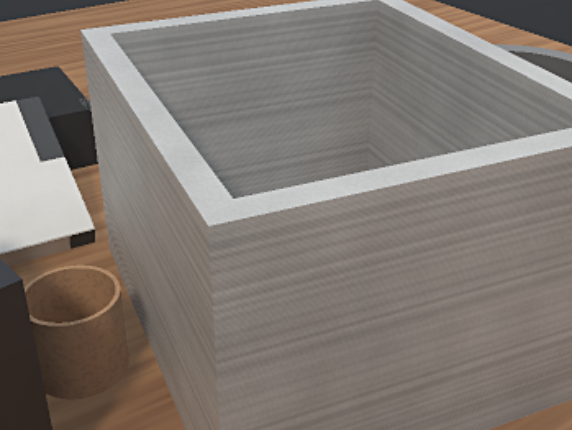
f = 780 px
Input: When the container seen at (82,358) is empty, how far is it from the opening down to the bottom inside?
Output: 3 cm
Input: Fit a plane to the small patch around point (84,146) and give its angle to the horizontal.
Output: 90 degrees
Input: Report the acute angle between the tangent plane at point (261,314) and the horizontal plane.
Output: 90 degrees
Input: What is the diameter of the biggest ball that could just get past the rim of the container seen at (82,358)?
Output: 3 cm
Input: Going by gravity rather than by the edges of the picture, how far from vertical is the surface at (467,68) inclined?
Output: 0 degrees
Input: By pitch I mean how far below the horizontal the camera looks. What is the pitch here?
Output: 31 degrees
